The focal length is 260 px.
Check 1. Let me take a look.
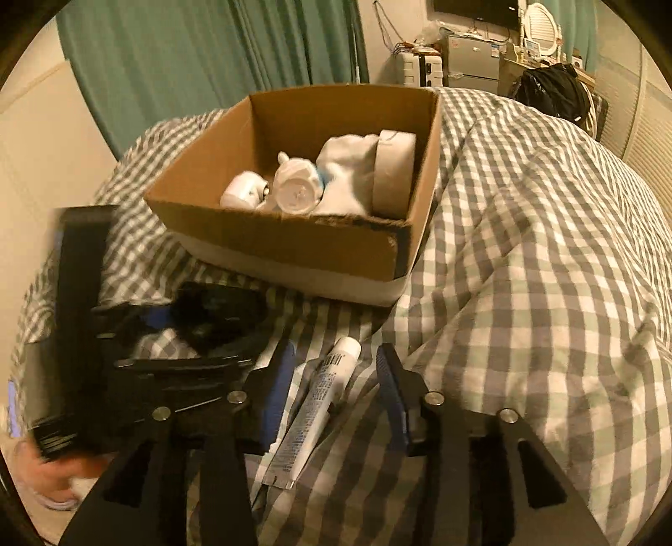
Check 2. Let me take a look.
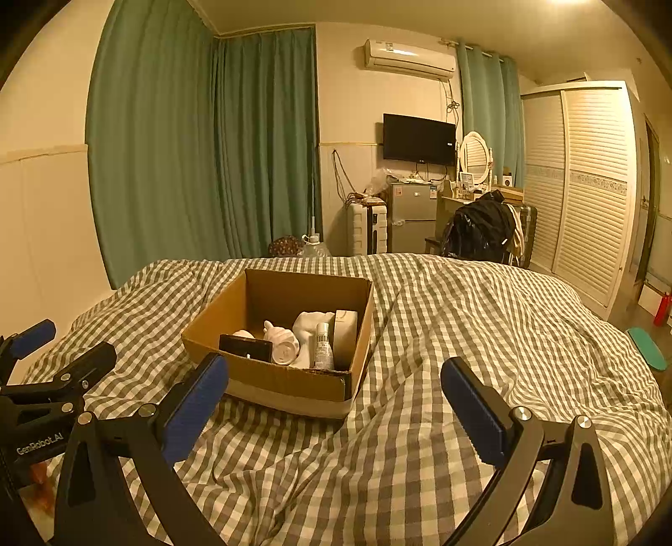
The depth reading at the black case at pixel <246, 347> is 12 inches.
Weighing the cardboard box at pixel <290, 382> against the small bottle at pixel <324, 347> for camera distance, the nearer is the cardboard box.
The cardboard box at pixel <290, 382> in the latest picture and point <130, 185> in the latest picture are 47 inches apart.
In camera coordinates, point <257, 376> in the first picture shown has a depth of 3 inches.
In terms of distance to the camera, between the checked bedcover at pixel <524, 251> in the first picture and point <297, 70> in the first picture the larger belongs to point <297, 70> in the first picture.
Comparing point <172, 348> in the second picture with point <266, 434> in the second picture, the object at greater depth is point <172, 348> in the second picture.
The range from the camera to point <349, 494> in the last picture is 5 inches.
